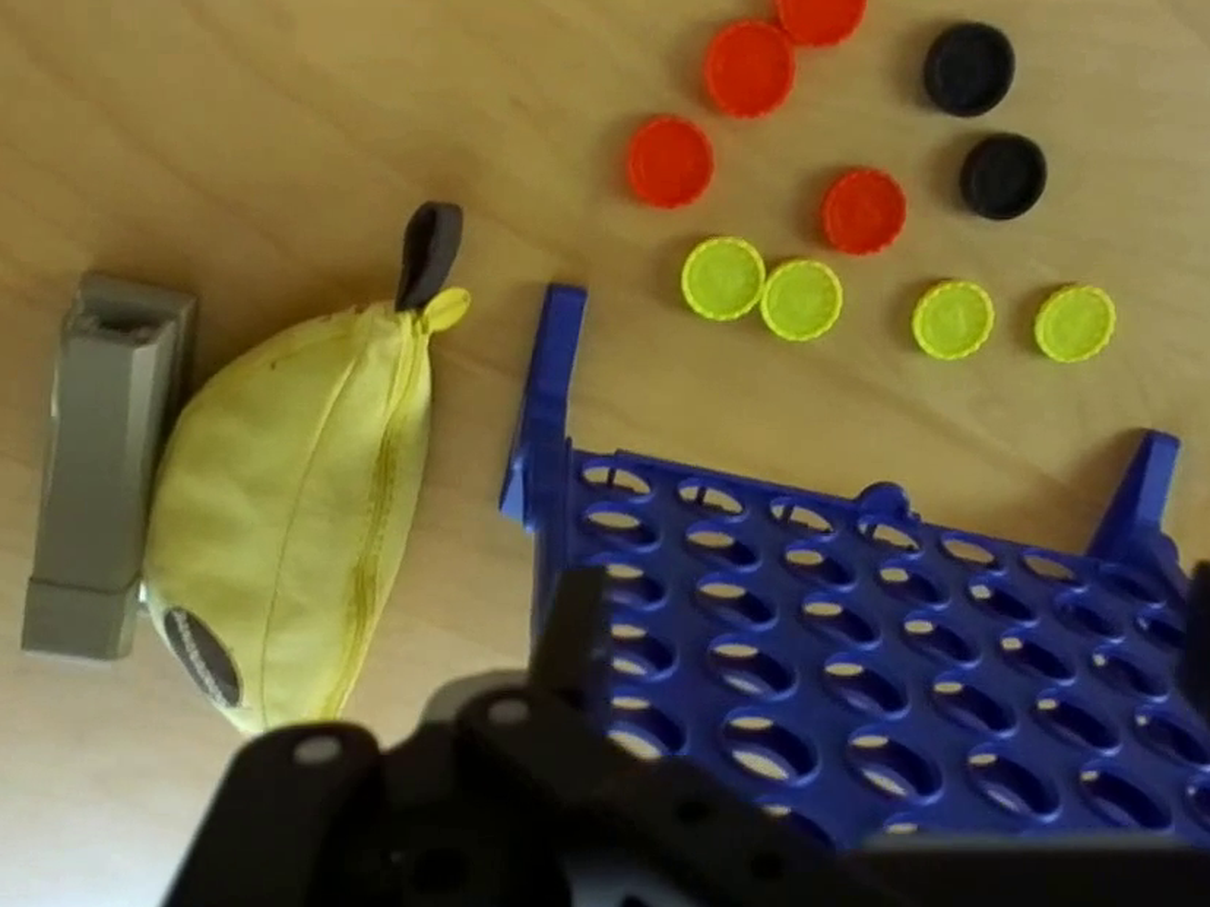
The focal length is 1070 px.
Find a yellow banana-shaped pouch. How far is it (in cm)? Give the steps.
Location: (285, 523)
Endpoints: (175, 422), (419, 487)
Size in pixels = √((419 - 175)² + (487 - 422)²) = 253 px
True size ≈ 9.1 cm
Depth = focal length × true size / size in pixels = 1070 × 9.1 / 253 = 38.5 cm
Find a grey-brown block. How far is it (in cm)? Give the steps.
Location: (95, 478)
Endpoints: (77, 655), (134, 282)
Size in pixels = √((134 - 77)² + (655 - 282)²) = 377 px
True size ≈ 14.0 cm
Depth = focal length × true size / size in pixels = 1070 × 14.0 / 377 = 39.7 cm
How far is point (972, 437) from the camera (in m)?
0.459
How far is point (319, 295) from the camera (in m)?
0.404
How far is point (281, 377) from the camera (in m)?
0.385
